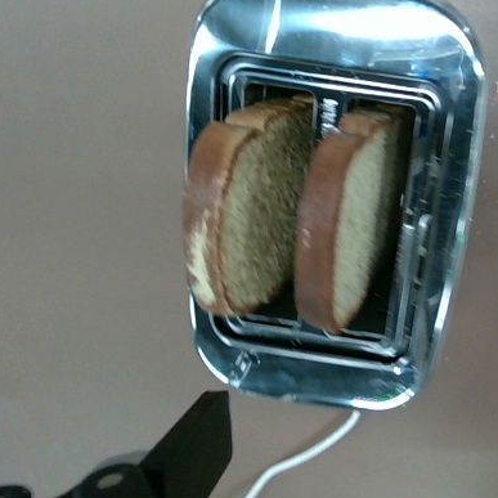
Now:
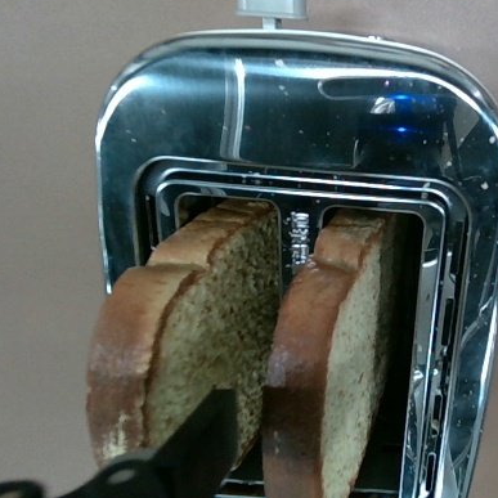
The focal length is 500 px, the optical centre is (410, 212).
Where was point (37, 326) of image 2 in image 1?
[95, 231]
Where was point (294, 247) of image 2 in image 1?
[323, 126]
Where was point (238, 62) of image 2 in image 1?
out of view
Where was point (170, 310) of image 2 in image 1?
[240, 148]
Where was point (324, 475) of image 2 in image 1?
[336, 272]
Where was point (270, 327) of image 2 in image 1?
[298, 200]
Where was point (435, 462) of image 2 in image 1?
[415, 312]
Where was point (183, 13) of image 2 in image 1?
out of view
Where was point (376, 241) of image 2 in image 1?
[382, 127]
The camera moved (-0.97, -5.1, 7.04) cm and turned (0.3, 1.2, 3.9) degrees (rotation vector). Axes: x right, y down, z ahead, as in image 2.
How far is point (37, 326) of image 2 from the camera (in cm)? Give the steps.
Same point in image 1: (95, 231)
Lens distortion: small
Without the rotation = (95, 231) rotated by (-0.3, -1.2, -3.9) degrees = (82, 256)
Shift in y = 256 - 326 = -70 px
Pixels from centre = 256 - 212 = 44 px
Depth = (focal length * move down - pixels from centre * move ahead) / shift = (500 * (-5.1) - 44 * 7.04) / (-70) = (-2550 - 309.76) / (-70) = -2859.76 / (-70) = 40.9 cm
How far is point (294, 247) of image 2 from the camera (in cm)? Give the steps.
Same point in image 1: (323, 126)
Lens distortion: small
Without the rotation = (323, 126) rotated by (-0.3, -1.2, -3.9) degrees = (307, 135)
Shift in y = 135 - 247 = -112 px
Pixels from centre = 135 - 212 = -77 px
Depth = (focal length * move down - pixels from centre * move ahead) / shift = (500 * (-5.1) - (-77) * 7.04) / (-112) = (-2550 - (-542.08)) / (-112) = -2007.92 / (-112) = 17.9 cm
